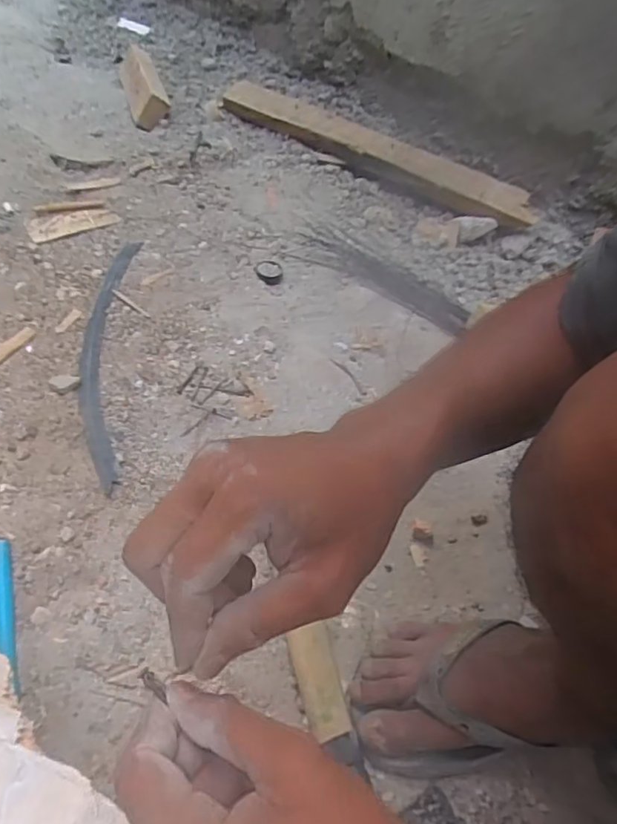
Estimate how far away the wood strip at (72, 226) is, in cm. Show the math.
Edge pixels: (27, 234), (118, 216)
True size ≈ 13.4 cm
Apparent size = √((118 - 27)² + (234 - 216)²) = 93 px
Focal length ≈ 580 px
Distance = focal length · true size / apparent size = 580 · 13.4 / 93 = 83.6 cm
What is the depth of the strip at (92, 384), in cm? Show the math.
Edge pixels: (129, 243), (104, 493)
True size ≈ 29.8 cm
Apparent size = √((129 - 104)² + (493 - 243)²) = 251 px
Distance = focal length · true size / apparent size = 580 · 29.8 / 251 = 68.9 cm
